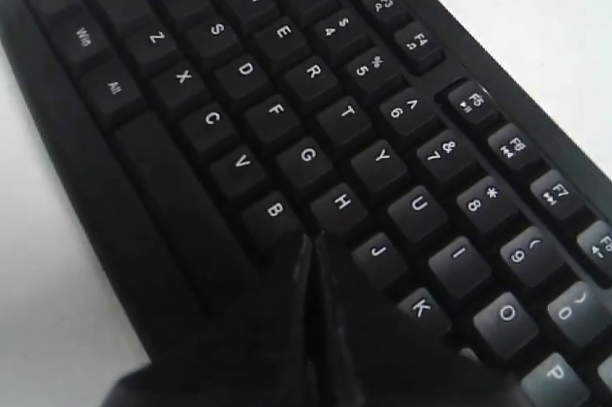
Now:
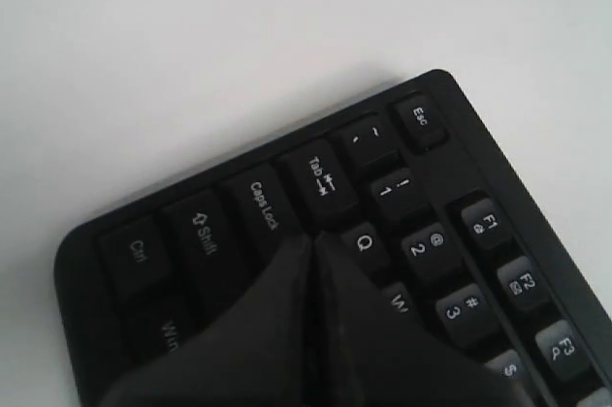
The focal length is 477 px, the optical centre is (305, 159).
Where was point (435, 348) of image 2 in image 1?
on the gripper
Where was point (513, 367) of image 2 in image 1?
[346, 21]
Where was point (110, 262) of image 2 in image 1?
[33, 1]
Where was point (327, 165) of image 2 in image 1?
out of view
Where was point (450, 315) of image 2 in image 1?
out of view
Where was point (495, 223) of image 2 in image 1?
out of view
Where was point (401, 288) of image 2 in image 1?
out of view
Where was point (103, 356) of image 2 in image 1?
[36, 63]
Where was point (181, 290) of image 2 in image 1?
[89, 10]
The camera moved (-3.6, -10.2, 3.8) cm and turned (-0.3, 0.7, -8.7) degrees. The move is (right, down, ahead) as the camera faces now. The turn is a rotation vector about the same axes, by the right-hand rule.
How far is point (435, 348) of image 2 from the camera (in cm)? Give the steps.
Same point in image 1: it moves with the camera, so can't triangulate
Estimated depth ≈ 6.7 cm
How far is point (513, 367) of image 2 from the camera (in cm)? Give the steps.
Same point in image 1: (346, 21)
Lens distortion: small
Corrected for the turn = (346, 21) rotated by (0.3, -0.7, 8.7) degrees = (361, 26)
Disparity in y = 26 − 367 = -341 px
Pixels from centre = 26 − 159 = -133 px
Depth = (focal length × move down − pixels from centre × move ahead) / disparity = (477 × (-10.2) − (-133) × 3.8) / (-341) = (-4865.4 − (-505.4)) / (-341) = -4360 / (-341) = 12.8 cm
